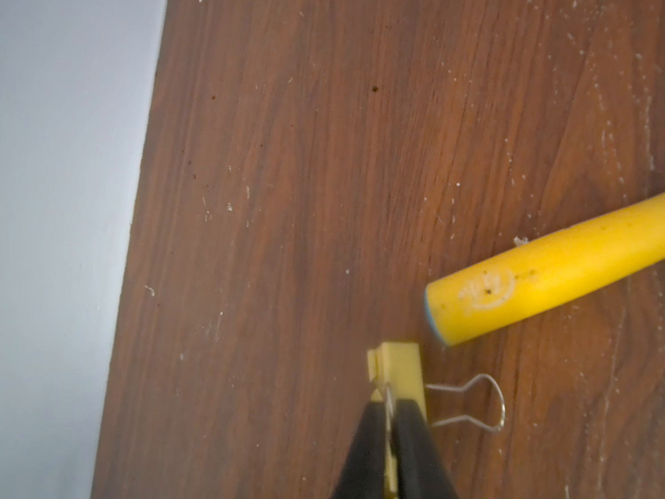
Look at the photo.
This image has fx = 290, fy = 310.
the surface at column 542, row 158 depth (from camera) = 11.3 centimeters
the surface at column 541, row 104 observed depth = 11.5 centimeters
which farther the table @ column 309, row 169 vs the surface at column 234, row 117 = the surface at column 234, row 117
